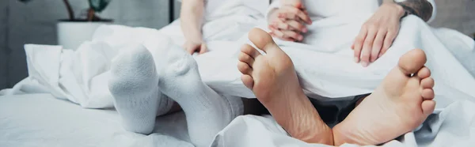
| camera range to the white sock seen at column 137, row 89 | 172.4 cm |
